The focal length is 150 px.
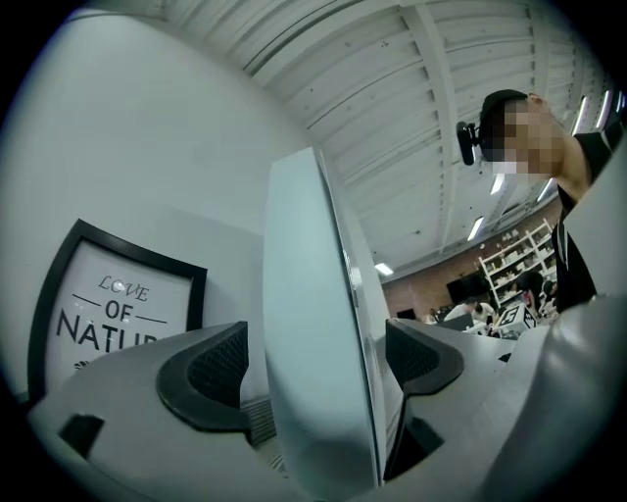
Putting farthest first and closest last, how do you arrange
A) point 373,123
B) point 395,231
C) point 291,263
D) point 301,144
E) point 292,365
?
1. point 395,231
2. point 373,123
3. point 301,144
4. point 291,263
5. point 292,365

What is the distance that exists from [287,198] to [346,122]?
1539 mm

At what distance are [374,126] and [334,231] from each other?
168.8 centimetres

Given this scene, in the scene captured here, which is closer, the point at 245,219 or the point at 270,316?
the point at 270,316

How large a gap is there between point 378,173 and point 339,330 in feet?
6.564

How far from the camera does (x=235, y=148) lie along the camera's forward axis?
27.9 centimetres

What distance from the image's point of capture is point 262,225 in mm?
262

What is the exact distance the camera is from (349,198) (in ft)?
3.584

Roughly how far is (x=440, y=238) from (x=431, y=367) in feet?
15.568

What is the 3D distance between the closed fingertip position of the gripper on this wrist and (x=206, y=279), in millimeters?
145

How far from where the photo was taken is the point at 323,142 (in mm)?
1260

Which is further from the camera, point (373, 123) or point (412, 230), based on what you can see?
point (412, 230)

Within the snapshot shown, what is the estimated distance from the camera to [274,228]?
119mm

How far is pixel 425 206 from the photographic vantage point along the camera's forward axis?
7.331 ft

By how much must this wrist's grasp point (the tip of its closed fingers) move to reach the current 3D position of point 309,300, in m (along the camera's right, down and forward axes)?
(-0.012, -0.024, -0.025)

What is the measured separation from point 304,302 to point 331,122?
1.581m

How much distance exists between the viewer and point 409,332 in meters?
0.056

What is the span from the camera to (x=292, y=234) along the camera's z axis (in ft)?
0.361

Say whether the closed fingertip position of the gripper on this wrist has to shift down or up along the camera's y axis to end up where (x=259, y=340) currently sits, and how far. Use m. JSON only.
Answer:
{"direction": "down", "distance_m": 0.063}

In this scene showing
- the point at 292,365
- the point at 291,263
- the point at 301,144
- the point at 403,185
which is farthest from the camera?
the point at 403,185

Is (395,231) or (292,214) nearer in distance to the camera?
(292,214)

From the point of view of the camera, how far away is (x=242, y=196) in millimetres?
250

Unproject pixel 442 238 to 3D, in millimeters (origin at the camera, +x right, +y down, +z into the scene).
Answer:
(3331, -335, 3205)

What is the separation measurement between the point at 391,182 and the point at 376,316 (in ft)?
6.125

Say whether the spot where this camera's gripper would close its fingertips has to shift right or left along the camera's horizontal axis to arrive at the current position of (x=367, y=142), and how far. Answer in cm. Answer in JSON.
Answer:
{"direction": "right", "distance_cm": 53.3}

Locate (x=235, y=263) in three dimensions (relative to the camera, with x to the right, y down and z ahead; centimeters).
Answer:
(-11.3, 1.7, 19.2)

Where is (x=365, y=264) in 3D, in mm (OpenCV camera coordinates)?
(245, 63, 703)
